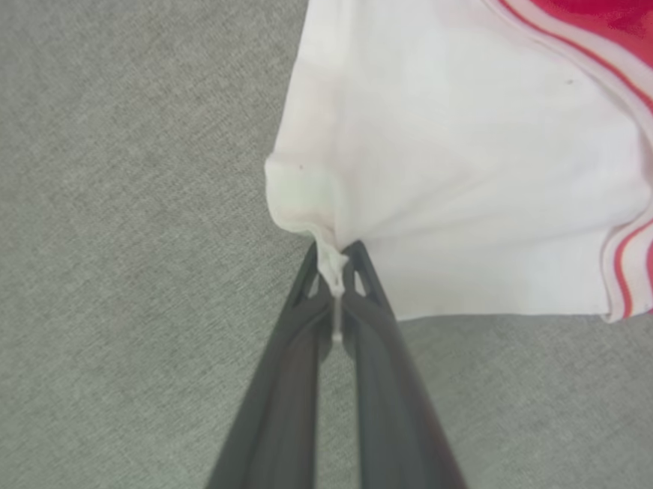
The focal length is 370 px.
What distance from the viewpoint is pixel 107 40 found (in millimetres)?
145

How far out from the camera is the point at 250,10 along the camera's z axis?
5.25 inches

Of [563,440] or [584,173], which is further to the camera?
[563,440]

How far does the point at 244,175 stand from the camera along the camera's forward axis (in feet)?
0.454

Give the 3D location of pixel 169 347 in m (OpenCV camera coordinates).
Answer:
(-0.061, 0.040, 0.149)

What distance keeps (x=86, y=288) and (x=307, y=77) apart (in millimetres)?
122

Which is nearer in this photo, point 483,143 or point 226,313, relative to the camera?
point 483,143

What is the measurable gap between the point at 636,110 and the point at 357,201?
99 millimetres

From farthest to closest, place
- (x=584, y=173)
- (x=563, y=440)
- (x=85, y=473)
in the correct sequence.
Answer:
1. (x=85, y=473)
2. (x=563, y=440)
3. (x=584, y=173)

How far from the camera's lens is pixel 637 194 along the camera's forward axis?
115mm

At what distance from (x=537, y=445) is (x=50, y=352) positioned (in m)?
0.201

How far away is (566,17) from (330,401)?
16.4 cm

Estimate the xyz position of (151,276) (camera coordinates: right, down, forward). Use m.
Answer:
(-0.068, 0.012, 0.148)

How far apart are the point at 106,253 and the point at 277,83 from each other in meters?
0.095

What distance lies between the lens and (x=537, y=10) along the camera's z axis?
115 mm

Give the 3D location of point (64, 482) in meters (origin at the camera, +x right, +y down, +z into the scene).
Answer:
(-0.114, 0.103, 0.165)

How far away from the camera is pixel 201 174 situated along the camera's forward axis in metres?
0.141

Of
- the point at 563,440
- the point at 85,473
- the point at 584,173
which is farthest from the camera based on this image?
the point at 85,473

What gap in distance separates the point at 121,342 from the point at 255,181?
0.279 ft

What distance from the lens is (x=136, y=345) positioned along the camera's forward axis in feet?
0.497

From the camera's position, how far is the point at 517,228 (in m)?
0.124

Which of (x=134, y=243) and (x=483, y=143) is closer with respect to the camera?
(x=483, y=143)

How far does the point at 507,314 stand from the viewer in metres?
0.132
